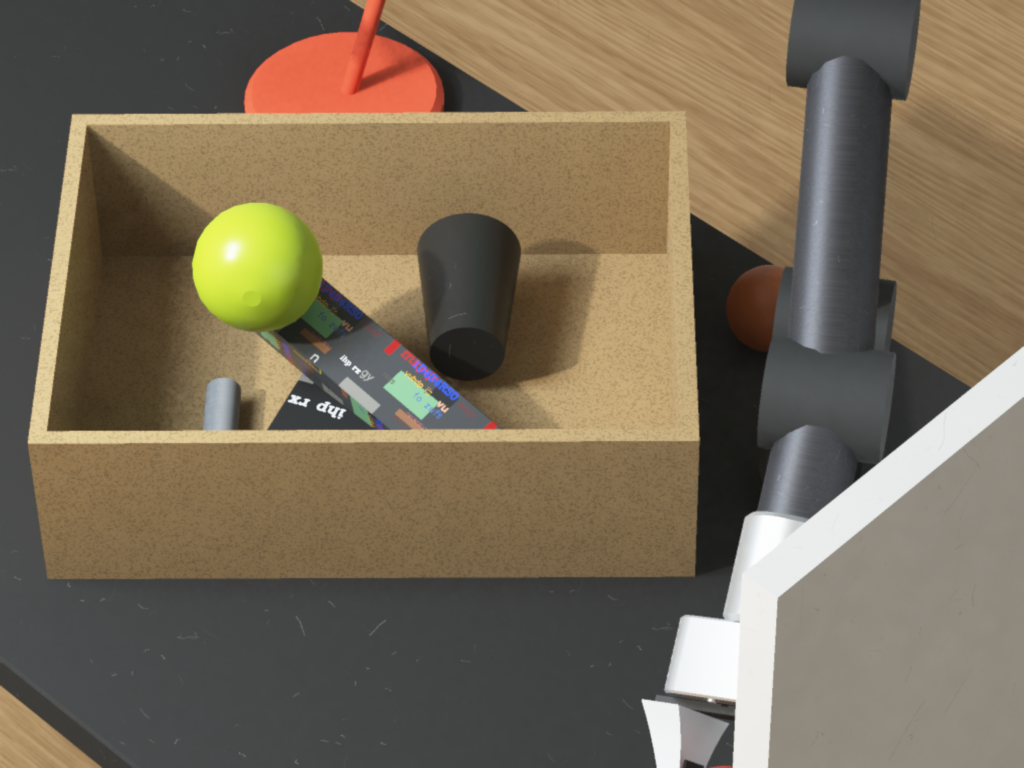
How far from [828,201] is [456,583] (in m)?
0.404

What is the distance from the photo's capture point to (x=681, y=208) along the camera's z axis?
2375mm

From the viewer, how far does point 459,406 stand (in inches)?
92.05

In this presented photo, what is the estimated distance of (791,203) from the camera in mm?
3678

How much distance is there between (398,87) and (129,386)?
1.072ft

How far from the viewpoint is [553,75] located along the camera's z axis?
3820mm

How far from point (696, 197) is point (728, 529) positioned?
1.374 meters

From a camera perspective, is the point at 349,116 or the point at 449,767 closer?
the point at 449,767

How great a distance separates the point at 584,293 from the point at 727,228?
46.38 inches

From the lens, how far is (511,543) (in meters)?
2.293

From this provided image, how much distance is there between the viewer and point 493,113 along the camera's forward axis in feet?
8.012

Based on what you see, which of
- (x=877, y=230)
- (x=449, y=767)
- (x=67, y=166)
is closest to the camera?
(x=877, y=230)

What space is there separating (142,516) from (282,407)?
14.3 cm

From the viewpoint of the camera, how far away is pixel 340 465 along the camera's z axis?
88.39 inches

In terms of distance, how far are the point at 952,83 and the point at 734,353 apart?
4.639ft

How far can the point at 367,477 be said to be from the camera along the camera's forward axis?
7.390 ft

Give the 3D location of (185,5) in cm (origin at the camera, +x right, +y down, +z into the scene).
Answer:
(-23.6, -27.4, 271.5)

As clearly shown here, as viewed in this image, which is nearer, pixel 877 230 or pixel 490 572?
pixel 877 230

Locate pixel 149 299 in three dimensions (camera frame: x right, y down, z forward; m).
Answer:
(-0.241, -0.056, 2.491)

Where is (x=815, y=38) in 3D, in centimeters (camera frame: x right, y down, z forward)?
(16.7, -19.0, 206.5)

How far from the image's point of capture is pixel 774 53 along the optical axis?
3.841 metres

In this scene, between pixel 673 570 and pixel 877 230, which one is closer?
pixel 877 230

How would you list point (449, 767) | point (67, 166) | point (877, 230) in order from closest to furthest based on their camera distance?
point (877, 230) < point (449, 767) < point (67, 166)
